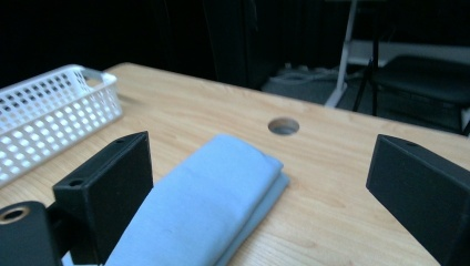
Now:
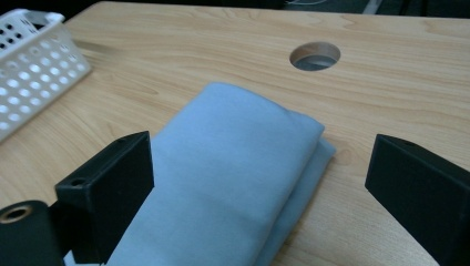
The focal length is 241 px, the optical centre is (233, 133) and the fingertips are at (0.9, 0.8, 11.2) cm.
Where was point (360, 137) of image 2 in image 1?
[305, 177]
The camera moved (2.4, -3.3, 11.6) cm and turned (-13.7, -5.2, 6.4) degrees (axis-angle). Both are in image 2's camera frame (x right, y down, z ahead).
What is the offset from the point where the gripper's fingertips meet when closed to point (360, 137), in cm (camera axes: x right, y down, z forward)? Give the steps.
In image 1: (305, 177)
Lens distortion: small
Without the rotation = (305, 177) rotated by (13.7, 5.2, -6.4) degrees = (330, 110)
Disparity in x = 330 − 360 = -30 px
Pixels from centre = 330 − 233 = 97 px
Depth = (focal length × move right − pixels from centre × move ahead) / disparity = (241 × 2.4 − 97 × 11.6) / (-30) = (578.4 − 1125.2) / (-30) = -546.8 / (-30) = 18.2 cm
Right of the camera = (x − centre x) × depth / focal length = (360 − 233) × 18.2 / 241 = 9.6 cm
Down from the camera = (y − centre y) × depth / focal length = (137 − 133) × 18.2 / 241 = 0.3 cm
From the fingertips = (right, down, depth) − fingertips = (9.6, 0.3, 18.2) − (0.9, 0.8, 11.2) = (8.7, -0.5, 7.0) cm
Would the fingertips close on that exact spot? no
